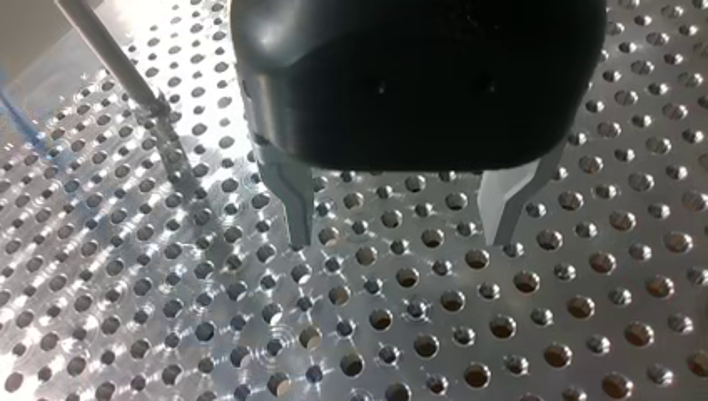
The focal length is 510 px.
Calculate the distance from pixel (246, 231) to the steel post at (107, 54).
4.4 inches
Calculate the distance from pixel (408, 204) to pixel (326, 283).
1.9 inches
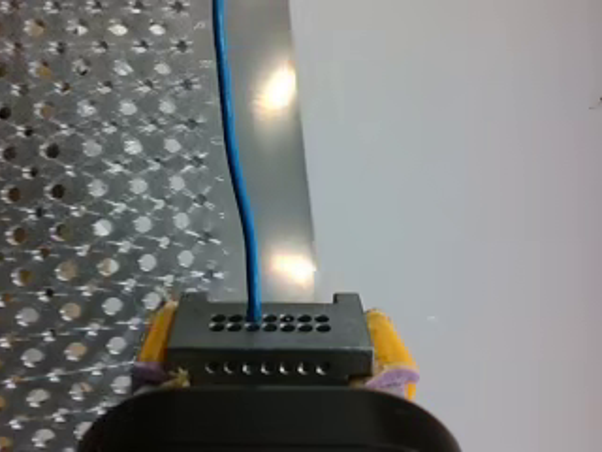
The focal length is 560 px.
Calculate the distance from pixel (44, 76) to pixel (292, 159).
5.2 inches
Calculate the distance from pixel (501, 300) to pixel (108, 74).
10.4 inches
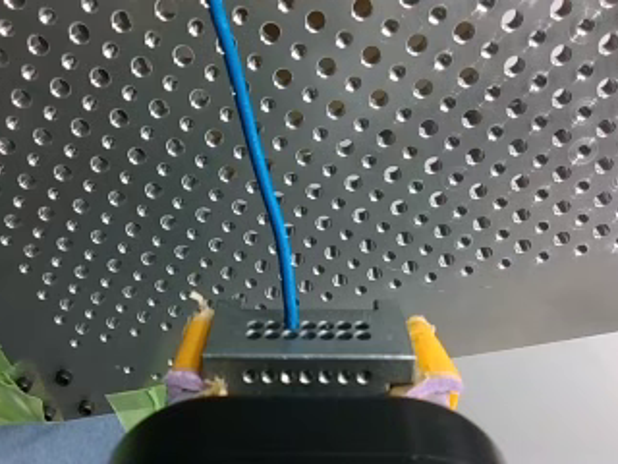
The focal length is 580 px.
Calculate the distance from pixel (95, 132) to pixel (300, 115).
3.9 inches
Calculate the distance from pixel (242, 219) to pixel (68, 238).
3.8 inches
